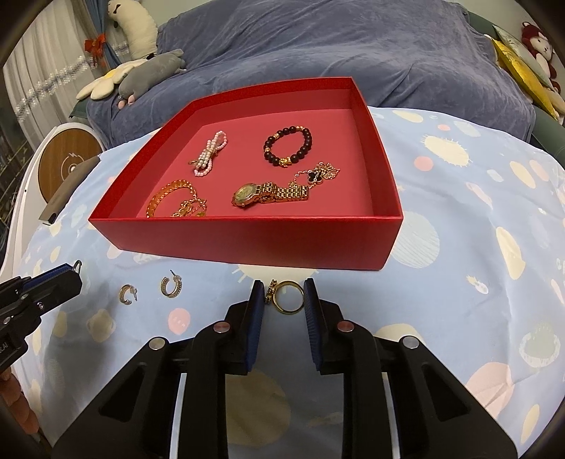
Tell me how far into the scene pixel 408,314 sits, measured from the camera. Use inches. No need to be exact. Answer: about 4in
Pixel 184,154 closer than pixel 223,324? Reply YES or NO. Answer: NO
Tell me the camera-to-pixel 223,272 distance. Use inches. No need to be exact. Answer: about 6in
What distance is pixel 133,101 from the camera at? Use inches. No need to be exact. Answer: about 30in
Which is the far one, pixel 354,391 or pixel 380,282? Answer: pixel 380,282
